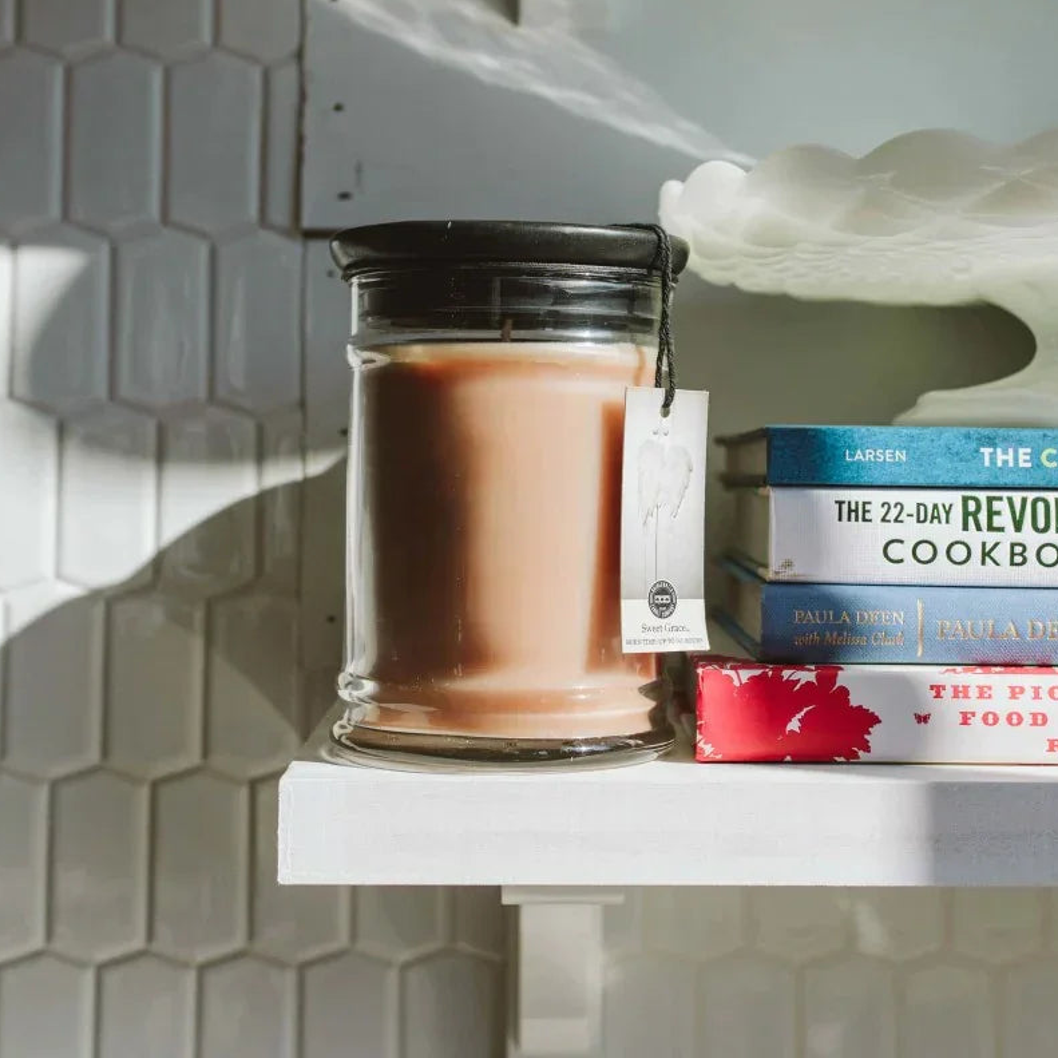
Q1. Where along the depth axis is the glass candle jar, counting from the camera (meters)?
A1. 0.647

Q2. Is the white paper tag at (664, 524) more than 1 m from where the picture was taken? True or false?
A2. false

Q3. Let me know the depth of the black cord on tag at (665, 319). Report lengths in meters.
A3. 0.661

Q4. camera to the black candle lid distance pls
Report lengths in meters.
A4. 0.647

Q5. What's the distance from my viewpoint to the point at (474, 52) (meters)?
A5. 0.847

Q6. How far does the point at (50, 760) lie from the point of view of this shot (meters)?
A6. 0.839

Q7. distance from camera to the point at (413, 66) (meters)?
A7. 0.846

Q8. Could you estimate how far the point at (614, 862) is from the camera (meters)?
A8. 0.633

